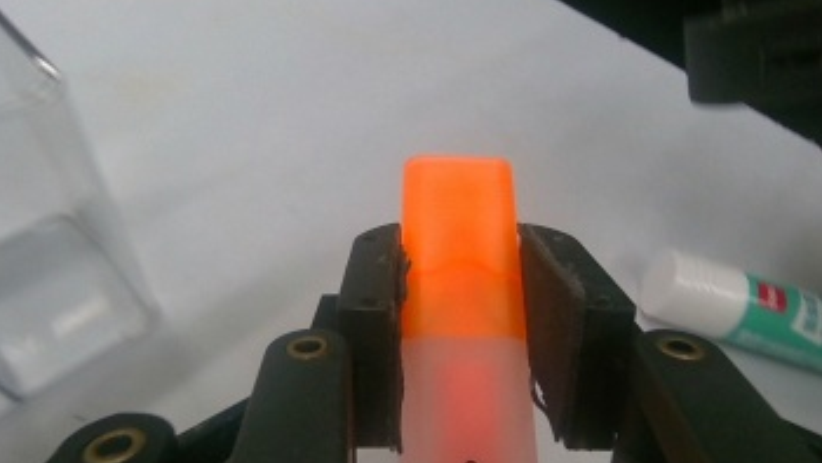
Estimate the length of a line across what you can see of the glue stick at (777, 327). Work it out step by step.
Real size: about 2.4 cm
Endpoints: (769, 354), (790, 286)
Size in pixels = sqrt((790 - 769)^2 + (354 - 286)^2) = 71 px
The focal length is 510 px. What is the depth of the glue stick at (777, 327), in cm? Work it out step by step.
Depth = focal length * real size / size in pixels = 510 * 2.4 / 71 = 17.2 cm
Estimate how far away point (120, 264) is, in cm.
16.8
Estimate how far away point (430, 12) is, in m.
0.29
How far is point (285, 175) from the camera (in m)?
0.20
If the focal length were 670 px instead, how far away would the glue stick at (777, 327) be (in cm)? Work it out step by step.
Depth = focal length * real size / size in pixels = 670 * 2.4 / 71 = 22.6 cm
